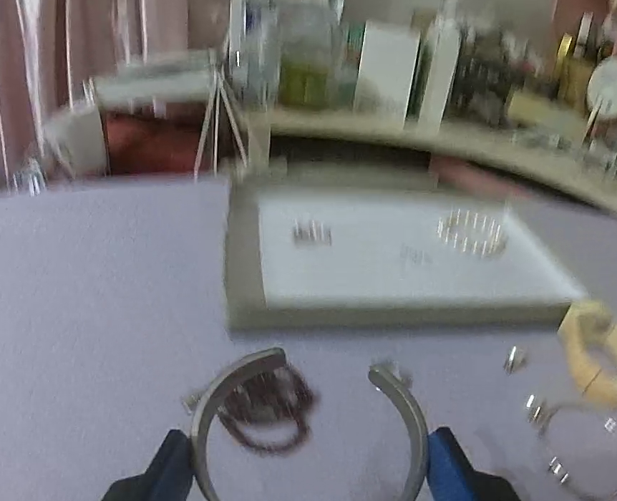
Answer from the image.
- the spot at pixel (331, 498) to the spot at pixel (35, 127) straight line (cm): 112.9
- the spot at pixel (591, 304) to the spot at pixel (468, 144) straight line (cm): 58.9
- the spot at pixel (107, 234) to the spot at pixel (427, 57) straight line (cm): 74.8
